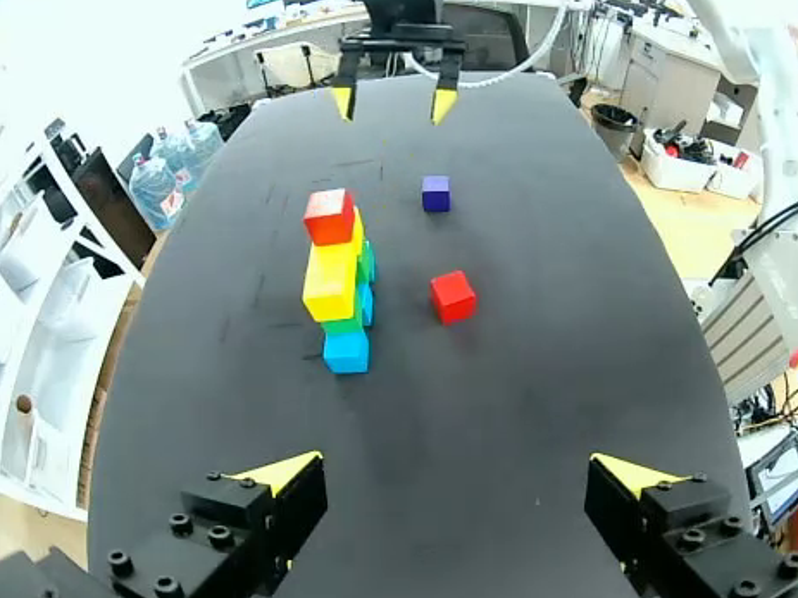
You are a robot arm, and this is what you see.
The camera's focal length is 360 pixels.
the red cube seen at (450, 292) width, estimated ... 3.5 cm
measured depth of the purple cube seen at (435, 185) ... 38.5 cm
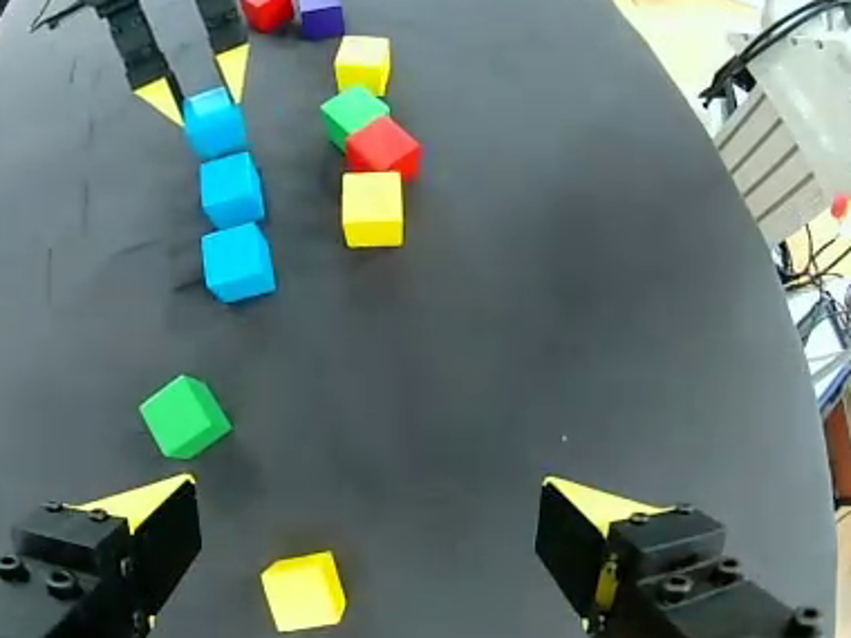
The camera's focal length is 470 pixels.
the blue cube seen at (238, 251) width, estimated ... 3.6 cm
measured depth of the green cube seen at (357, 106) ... 25.7 cm
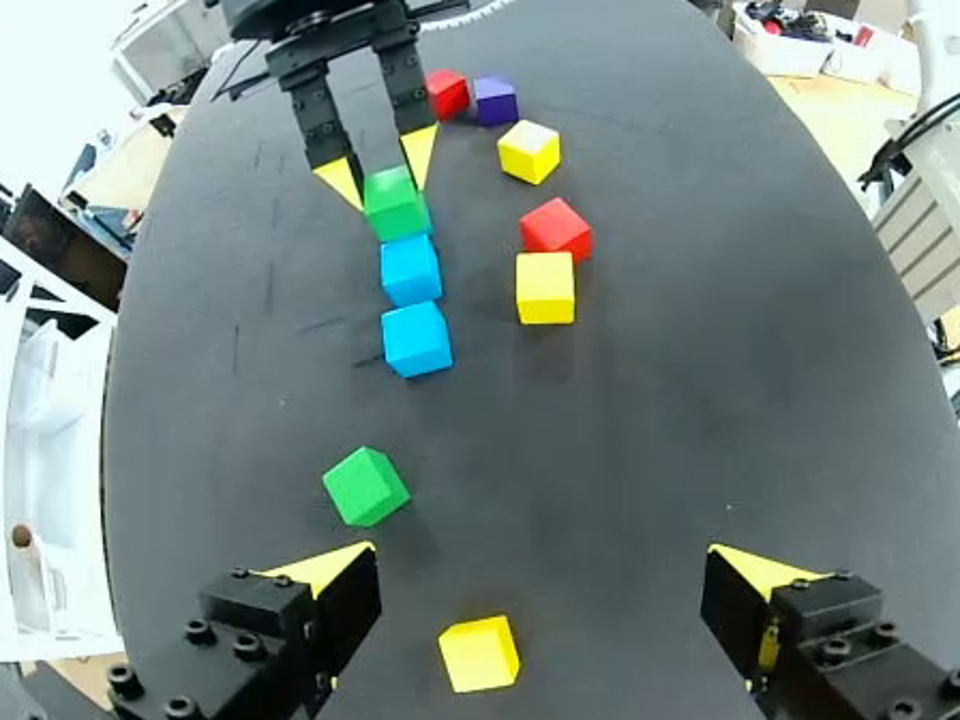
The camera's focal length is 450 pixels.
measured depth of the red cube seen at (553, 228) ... 24.7 cm
